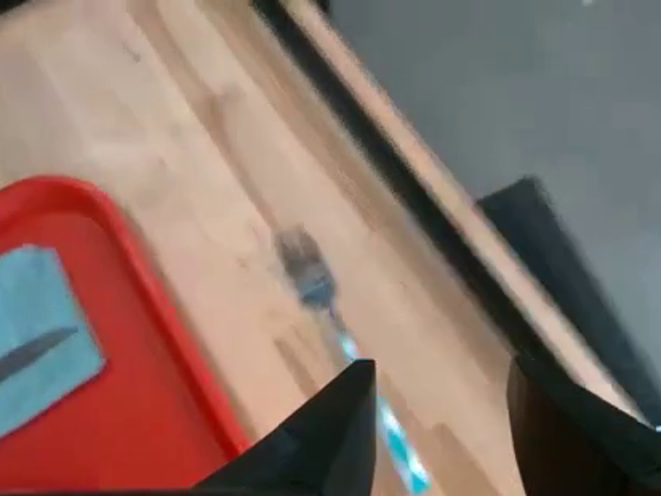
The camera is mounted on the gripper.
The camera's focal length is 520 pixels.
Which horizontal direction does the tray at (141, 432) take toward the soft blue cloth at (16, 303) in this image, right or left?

left

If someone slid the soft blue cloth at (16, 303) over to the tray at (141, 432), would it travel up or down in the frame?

down

